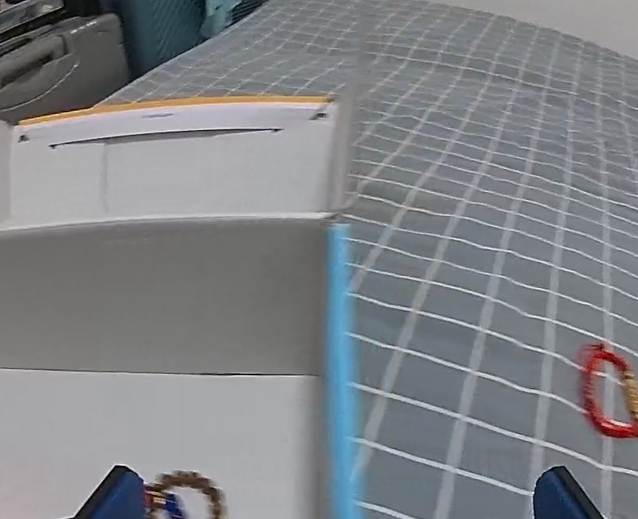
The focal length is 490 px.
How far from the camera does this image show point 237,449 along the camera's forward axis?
0.258 meters

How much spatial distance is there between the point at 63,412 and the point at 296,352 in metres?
0.159

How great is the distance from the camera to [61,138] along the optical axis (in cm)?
44.0

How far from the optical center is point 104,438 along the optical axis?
0.261 m

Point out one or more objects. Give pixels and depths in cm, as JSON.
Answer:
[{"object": "bed", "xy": [610, 180], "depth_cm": 53.7}]

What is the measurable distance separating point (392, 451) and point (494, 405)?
7.3 cm

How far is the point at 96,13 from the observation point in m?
0.819

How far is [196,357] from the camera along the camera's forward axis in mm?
288

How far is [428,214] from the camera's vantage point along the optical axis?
0.451 metres

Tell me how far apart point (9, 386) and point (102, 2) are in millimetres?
818

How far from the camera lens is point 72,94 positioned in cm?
74.3

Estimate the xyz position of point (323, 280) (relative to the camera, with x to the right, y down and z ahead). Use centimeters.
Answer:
(0.2, 1.0, 24.6)

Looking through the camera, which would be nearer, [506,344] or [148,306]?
[148,306]

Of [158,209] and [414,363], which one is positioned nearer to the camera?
[414,363]

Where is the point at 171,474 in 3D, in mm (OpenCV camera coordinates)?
(-83, 115, 241)

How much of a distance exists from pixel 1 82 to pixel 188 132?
436mm

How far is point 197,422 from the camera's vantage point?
0.893ft

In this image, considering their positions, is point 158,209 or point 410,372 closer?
point 410,372
